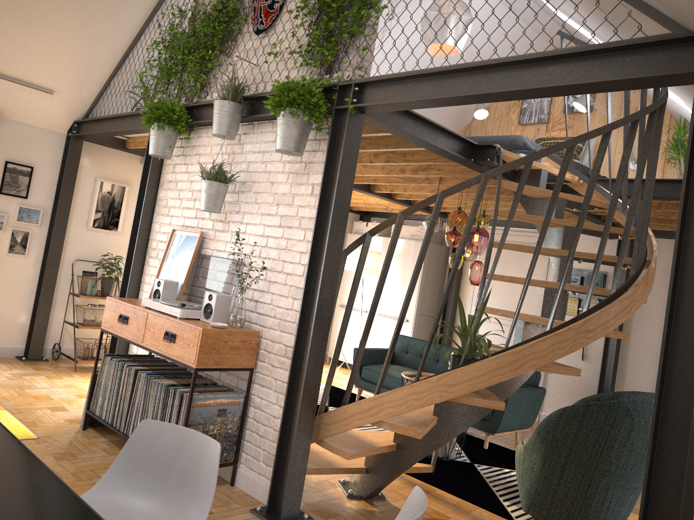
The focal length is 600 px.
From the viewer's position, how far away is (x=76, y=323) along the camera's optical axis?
626 cm

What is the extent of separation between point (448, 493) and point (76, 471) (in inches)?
96.1

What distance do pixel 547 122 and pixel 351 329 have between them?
3.96 m

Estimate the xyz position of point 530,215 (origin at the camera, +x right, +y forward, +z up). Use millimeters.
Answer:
(1288, 4220, 133)

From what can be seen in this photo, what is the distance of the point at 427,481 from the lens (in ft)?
14.4

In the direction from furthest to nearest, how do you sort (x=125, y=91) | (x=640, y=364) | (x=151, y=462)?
(x=640, y=364)
(x=125, y=91)
(x=151, y=462)

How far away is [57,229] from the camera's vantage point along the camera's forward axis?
6206mm

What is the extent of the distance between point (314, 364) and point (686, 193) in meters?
2.06

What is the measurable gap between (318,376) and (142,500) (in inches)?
66.0

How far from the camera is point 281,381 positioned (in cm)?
360

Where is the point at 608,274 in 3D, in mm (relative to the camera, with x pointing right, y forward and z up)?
(3058, 7029, -469)

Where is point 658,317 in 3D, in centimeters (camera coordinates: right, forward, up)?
(342, 659, -92)

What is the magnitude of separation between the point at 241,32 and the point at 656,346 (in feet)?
17.7

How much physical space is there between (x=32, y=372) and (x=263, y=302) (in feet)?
10.4

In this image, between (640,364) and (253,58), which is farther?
(640,364)

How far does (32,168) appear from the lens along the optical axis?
614 cm

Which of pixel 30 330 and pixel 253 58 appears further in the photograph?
pixel 30 330

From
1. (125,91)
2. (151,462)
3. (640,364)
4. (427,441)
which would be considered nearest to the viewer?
(151,462)

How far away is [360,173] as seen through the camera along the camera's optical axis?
5917 mm

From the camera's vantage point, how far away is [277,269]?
379cm

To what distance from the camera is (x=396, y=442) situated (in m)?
3.69

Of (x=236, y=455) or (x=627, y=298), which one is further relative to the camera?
(x=236, y=455)

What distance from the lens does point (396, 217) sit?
11.2ft
